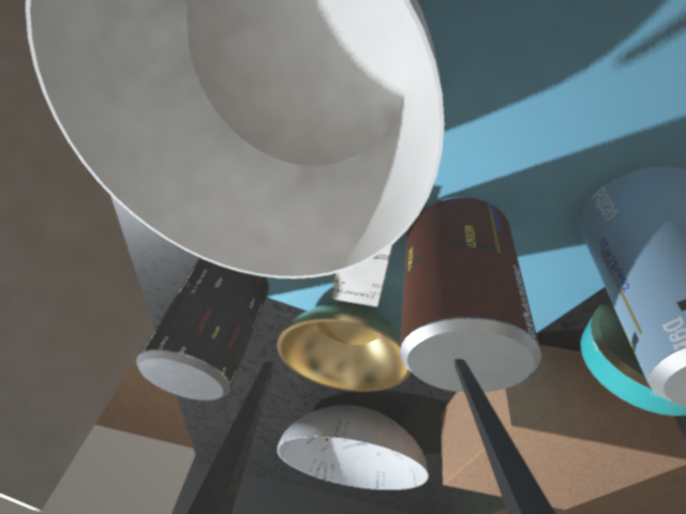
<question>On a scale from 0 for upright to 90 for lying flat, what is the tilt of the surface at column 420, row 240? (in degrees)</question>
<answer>0</answer>
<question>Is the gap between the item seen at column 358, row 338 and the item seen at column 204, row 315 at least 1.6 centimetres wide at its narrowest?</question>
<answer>Yep.</answer>
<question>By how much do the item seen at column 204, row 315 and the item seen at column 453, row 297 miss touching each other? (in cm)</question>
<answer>13.9</answer>
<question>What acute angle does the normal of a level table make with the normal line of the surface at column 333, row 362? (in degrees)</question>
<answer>53</answer>
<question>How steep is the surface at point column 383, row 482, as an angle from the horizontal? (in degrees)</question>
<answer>80</answer>
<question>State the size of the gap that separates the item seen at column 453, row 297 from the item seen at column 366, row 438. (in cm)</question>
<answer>26.3</answer>
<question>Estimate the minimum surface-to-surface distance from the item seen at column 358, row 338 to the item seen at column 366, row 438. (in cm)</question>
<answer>9.3</answer>
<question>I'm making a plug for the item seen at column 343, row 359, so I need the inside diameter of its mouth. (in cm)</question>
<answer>12.4</answer>
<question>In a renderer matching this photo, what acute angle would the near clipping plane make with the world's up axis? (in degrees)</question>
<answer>44</answer>
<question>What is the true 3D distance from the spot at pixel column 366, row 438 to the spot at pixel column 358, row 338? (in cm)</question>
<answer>14.8</answer>
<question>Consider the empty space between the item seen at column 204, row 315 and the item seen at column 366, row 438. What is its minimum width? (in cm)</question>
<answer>19.9</answer>
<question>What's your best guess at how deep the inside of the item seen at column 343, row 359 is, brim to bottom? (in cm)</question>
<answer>3.9</answer>
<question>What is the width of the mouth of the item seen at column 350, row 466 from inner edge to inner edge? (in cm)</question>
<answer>21.6</answer>
